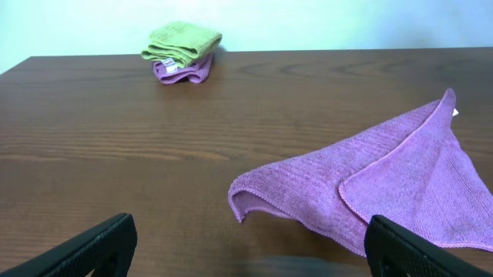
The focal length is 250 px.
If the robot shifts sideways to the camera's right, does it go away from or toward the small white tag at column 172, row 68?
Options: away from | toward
away from
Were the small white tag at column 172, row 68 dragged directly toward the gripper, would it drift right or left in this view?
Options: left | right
right
